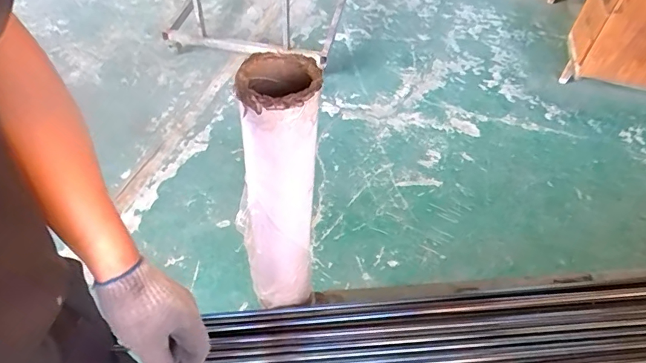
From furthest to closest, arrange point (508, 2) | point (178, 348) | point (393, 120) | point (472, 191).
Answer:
point (508, 2)
point (393, 120)
point (472, 191)
point (178, 348)

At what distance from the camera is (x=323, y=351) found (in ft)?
2.437

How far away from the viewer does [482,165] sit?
1786 millimetres

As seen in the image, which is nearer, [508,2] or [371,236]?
[371,236]

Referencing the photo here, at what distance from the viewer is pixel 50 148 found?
0.408 metres

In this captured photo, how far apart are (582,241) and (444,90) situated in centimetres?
92.9

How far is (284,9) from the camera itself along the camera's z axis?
2246 millimetres

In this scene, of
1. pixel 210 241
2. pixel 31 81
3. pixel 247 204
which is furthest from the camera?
pixel 210 241

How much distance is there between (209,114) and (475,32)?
4.663 feet

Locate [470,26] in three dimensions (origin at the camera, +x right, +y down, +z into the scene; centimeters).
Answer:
(77.0, -80.8, 233.8)

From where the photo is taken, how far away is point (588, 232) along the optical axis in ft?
5.425

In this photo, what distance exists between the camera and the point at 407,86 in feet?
6.756

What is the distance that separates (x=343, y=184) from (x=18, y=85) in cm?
138.0

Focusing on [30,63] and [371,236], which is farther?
[371,236]

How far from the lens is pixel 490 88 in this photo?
6.806ft

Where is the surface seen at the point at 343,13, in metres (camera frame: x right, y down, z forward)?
(0.116, -0.961, 2.563)

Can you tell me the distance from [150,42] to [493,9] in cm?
179.6

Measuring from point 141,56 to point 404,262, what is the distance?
5.462ft

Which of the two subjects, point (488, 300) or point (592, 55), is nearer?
point (488, 300)

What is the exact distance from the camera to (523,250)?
5.171 feet

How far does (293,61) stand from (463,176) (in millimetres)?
1380

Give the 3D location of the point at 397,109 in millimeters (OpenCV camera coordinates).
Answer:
(333, -320, 1996)

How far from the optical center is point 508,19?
2.280 meters
